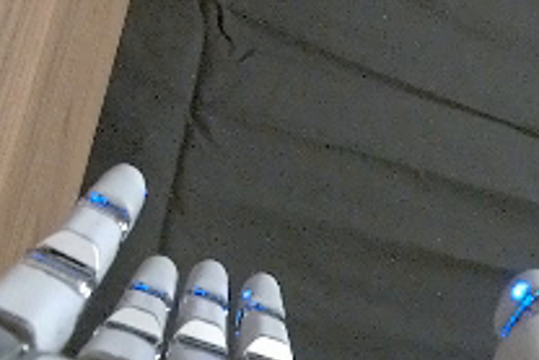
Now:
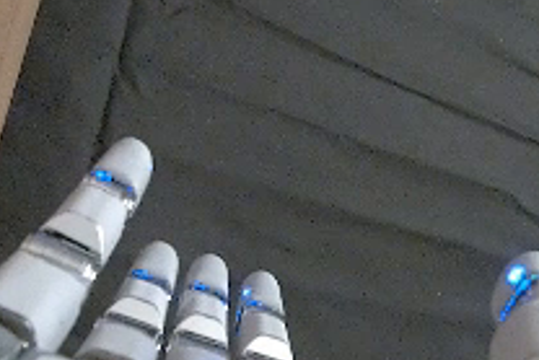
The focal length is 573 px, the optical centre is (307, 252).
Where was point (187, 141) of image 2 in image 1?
[261, 185]
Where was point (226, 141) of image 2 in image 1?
[301, 184]
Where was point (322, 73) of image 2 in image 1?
[398, 107]
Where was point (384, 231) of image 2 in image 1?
[469, 271]
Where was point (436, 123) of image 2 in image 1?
[522, 152]
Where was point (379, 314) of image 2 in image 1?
out of view
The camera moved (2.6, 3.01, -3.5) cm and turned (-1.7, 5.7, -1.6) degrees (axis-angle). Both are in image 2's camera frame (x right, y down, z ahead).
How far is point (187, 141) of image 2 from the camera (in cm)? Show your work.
Match in image 1: (261, 185)
Lens distortion: small, but non-square pixels can throw off triangulation
Depth ≈ 65.9 cm
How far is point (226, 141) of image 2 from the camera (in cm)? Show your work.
Match in image 1: (301, 184)
Lens distortion: small, but non-square pixels can throw off triangulation
Depth ≈ 67.7 cm
